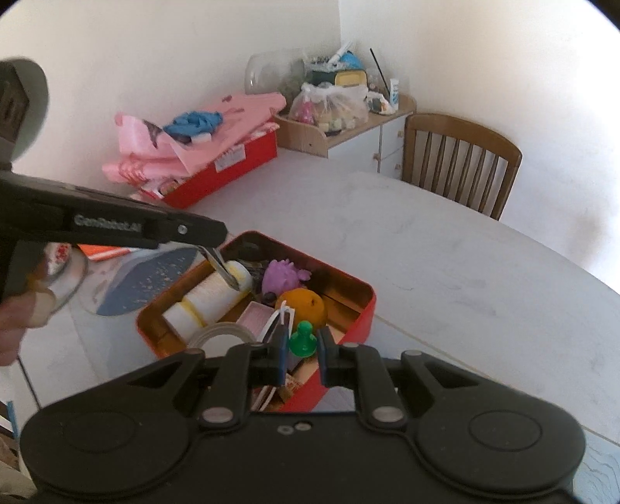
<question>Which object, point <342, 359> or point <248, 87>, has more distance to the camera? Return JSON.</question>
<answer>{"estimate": "point <248, 87>"}</answer>
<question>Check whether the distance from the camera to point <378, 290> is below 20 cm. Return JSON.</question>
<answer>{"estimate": false}</answer>
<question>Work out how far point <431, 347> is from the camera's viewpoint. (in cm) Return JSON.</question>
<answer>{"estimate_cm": 28.2}</answer>
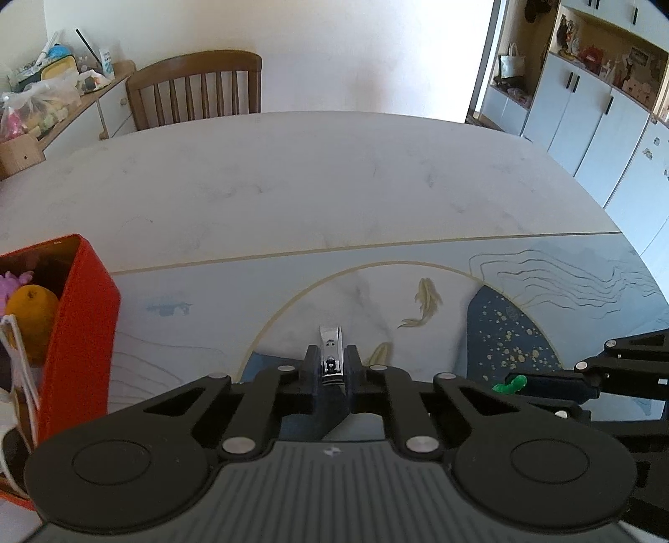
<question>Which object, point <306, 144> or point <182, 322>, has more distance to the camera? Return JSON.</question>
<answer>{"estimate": "point <306, 144>"}</answer>
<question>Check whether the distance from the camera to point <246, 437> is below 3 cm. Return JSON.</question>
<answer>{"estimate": false}</answer>
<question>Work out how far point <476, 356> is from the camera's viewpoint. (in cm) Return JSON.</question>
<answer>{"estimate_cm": 20.0}</answer>
